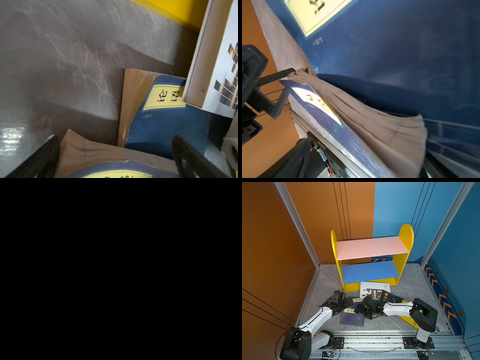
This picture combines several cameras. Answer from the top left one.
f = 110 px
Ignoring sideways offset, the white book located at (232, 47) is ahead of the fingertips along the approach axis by 3.6 inches.
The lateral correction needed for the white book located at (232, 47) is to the right.
